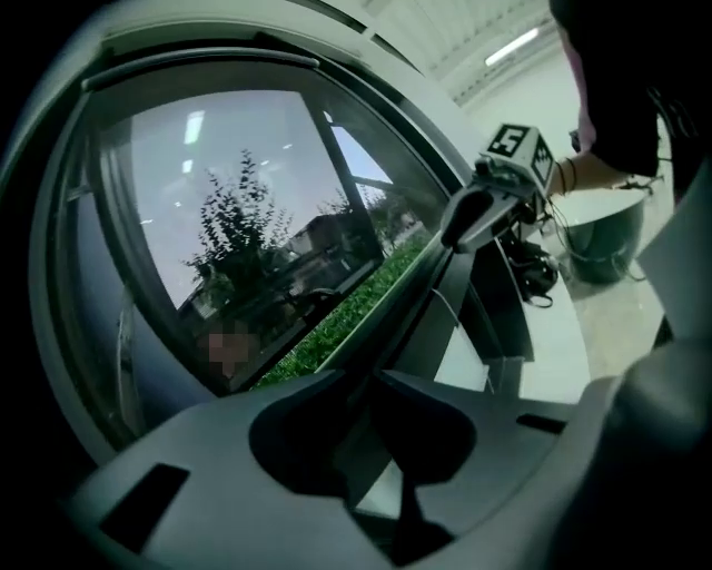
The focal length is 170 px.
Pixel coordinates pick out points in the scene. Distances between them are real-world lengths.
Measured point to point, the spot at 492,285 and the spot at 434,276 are 441 mm apart.
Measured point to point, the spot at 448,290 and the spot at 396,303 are 116 mm apart.
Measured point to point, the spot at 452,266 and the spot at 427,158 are 353 mm apart.
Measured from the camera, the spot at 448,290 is 242 mm away.
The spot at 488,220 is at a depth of 165 mm.
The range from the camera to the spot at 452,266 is 266 mm.
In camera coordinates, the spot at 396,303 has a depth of 180 mm.
